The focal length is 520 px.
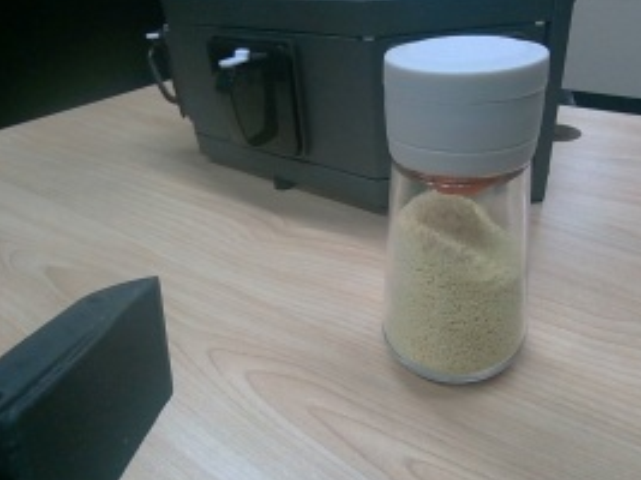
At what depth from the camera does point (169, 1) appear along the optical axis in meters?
0.44

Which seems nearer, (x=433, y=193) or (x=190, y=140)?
(x=433, y=193)

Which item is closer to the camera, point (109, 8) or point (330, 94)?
point (330, 94)

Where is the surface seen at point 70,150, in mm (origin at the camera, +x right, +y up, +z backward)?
(-260, 94, -577)

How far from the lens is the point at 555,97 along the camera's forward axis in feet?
1.09

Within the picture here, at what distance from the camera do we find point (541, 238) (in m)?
0.34

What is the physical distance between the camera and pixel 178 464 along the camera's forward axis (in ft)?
0.71

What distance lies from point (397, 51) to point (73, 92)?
2.648 feet

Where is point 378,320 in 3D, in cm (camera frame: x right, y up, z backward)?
(3.2, -4.4, -28.2)

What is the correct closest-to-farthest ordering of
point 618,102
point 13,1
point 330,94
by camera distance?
point 330,94 → point 13,1 → point 618,102

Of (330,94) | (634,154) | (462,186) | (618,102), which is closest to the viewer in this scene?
(462,186)

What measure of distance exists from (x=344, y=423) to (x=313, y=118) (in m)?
0.23

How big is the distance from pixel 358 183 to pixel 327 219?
3.6 cm

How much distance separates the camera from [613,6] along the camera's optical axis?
137.8 centimetres

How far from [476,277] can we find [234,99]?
0.843ft

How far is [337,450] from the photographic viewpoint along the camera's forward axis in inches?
8.35

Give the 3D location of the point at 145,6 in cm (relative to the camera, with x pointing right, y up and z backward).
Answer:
(-29.2, 39.5, -92.5)

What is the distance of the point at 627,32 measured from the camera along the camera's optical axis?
1.38 m

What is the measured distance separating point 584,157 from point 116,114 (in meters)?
0.55

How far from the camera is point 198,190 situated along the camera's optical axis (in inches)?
18.06

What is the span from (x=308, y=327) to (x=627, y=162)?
1.080 ft

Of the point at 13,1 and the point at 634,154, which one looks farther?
the point at 13,1

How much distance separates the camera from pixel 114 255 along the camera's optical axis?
0.37 metres
